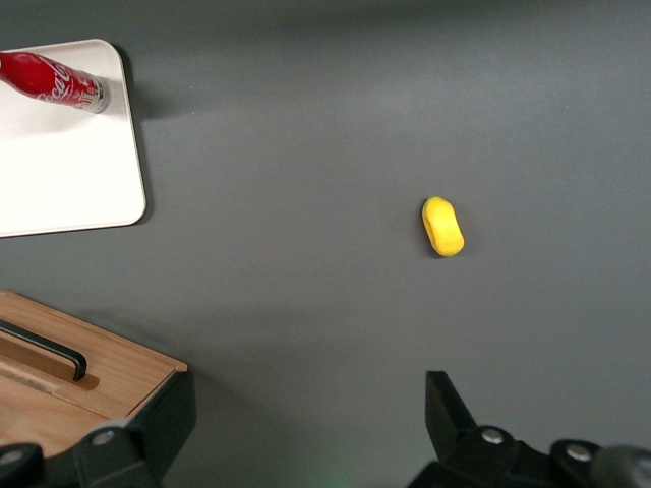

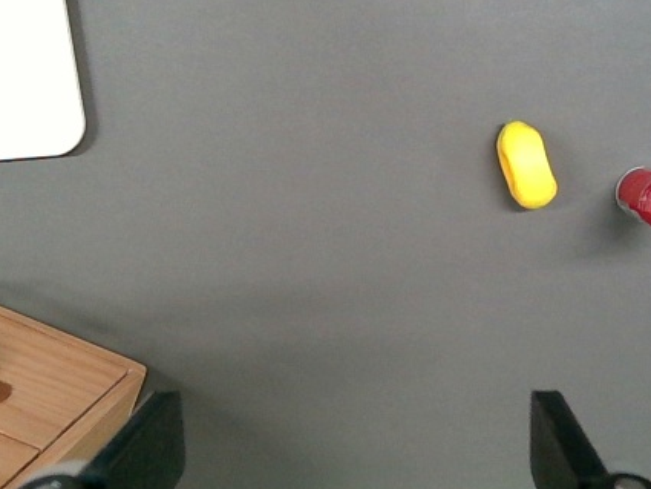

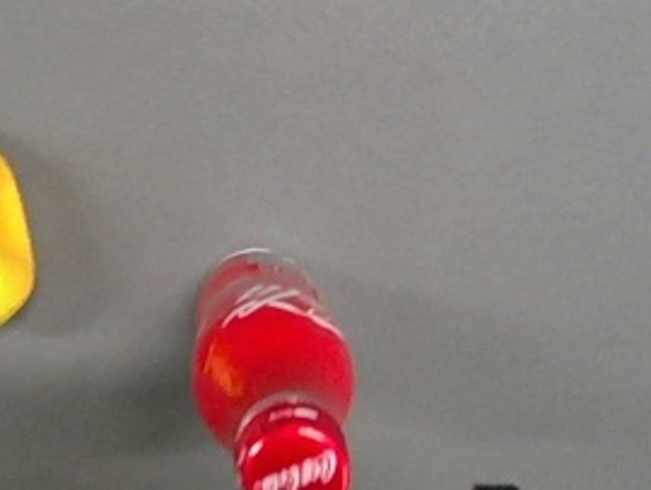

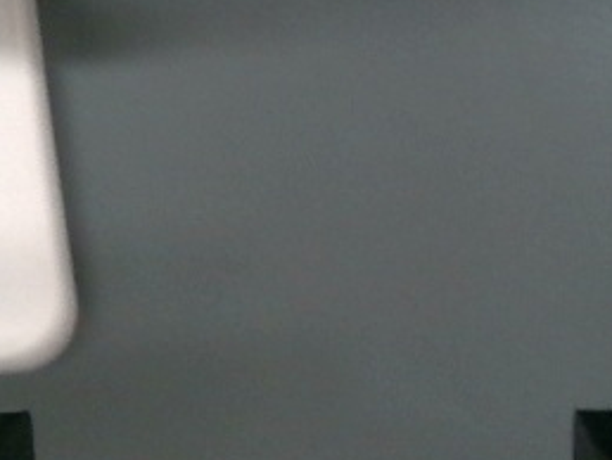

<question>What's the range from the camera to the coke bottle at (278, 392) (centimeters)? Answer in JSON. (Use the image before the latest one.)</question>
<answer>{"value_cm": 23.1}</answer>
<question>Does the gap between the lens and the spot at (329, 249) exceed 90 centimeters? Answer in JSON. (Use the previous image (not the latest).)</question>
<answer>{"value": false}</answer>
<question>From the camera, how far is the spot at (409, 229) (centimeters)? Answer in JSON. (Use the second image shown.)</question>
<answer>{"value_cm": 59.5}</answer>
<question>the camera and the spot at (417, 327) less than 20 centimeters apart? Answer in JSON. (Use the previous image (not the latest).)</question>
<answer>{"value": false}</answer>
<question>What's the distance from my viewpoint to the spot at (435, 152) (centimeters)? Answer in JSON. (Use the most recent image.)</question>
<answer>{"value_cm": 47.3}</answer>
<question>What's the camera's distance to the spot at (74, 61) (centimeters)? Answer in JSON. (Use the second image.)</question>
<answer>{"value_cm": 59.1}</answer>
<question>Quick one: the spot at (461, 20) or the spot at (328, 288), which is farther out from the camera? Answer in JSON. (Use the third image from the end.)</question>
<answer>{"value": "spot at (328, 288)"}</answer>
